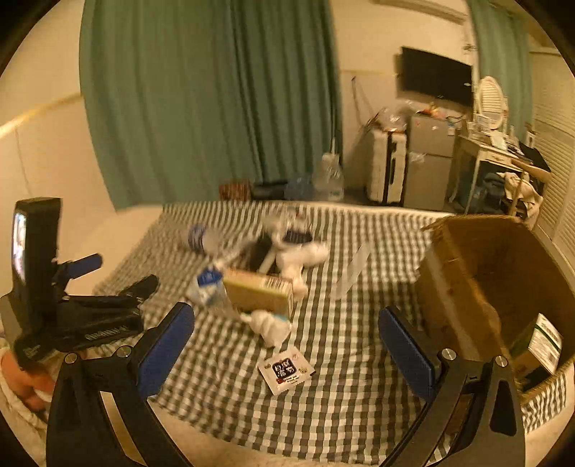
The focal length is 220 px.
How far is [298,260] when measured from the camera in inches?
15.35

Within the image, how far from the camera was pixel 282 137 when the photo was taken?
198.1 centimetres

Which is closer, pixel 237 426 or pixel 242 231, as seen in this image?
pixel 237 426

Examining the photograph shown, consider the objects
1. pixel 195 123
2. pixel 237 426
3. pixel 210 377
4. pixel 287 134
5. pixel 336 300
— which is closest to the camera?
pixel 237 426

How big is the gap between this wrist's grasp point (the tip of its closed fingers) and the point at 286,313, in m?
0.21

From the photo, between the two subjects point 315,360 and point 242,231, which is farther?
point 242,231

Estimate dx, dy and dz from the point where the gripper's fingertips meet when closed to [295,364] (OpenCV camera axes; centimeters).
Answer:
(0.9, 13.5, 14.3)

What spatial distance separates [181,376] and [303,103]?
2101 millimetres

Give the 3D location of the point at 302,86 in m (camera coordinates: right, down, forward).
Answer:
(0.133, -1.392, 1.641)

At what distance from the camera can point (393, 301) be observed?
333 mm

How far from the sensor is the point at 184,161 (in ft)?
3.85

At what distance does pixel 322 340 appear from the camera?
301mm

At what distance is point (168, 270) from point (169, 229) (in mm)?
169

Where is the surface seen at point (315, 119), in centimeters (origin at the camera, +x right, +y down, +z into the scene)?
(25.4, -110.7, 180.6)

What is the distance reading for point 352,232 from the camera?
479 millimetres

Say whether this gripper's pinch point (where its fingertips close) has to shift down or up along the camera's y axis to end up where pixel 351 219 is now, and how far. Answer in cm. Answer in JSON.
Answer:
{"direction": "up", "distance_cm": 8.7}

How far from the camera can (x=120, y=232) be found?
23.57 inches

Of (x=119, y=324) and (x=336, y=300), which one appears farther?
(x=336, y=300)

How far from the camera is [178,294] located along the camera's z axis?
397 millimetres

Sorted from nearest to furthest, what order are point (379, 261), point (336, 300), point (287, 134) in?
point (336, 300)
point (379, 261)
point (287, 134)

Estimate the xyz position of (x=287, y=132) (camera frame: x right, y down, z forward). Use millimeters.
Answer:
(-3, -1037, 1939)

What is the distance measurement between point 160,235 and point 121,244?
0.15 metres

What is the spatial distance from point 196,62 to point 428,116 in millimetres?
1721

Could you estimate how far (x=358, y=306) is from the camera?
13.18 inches

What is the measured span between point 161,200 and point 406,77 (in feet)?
6.70

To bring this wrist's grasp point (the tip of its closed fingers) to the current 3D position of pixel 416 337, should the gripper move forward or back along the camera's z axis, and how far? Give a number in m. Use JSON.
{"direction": "back", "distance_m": 0.055}

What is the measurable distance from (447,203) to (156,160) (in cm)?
230.7
